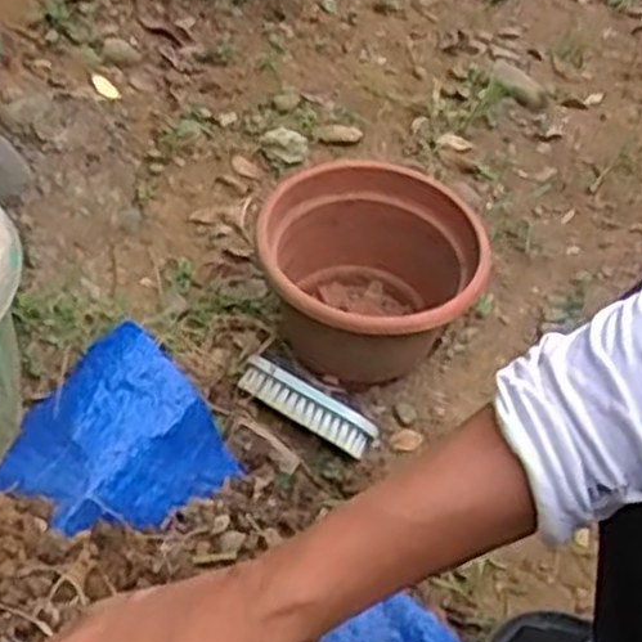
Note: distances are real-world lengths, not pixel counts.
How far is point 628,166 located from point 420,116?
0.245 metres

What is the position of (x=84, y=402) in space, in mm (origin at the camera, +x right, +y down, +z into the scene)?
(-181, 62, 757)

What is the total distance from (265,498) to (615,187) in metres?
0.539

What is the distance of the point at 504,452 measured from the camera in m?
0.357

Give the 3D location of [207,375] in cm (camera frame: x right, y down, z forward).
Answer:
(-10.1, 4.8, 87.4)

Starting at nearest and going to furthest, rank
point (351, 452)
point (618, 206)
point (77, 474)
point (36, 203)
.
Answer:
1. point (77, 474)
2. point (351, 452)
3. point (36, 203)
4. point (618, 206)

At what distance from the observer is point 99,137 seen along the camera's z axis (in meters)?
0.958

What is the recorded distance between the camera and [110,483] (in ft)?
2.395

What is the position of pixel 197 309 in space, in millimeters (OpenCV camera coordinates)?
(-116, -11, 919)

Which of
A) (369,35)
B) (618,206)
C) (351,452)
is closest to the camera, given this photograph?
(351,452)

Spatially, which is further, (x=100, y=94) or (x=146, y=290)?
(x=100, y=94)

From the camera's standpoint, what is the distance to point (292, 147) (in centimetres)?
105.1

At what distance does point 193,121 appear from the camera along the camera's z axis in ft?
3.479

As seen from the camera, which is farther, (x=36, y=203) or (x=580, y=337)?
(x=36, y=203)

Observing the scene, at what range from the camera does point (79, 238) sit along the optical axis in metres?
0.924

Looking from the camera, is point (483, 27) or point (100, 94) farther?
point (483, 27)

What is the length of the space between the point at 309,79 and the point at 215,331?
0.381 metres

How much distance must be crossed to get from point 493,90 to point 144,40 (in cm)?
41.4

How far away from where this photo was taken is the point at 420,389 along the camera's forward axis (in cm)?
88.8

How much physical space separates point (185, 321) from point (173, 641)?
21.70 inches

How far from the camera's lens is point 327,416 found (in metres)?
0.805

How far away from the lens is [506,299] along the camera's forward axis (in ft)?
3.113

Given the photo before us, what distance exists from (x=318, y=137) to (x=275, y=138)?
0.056 m
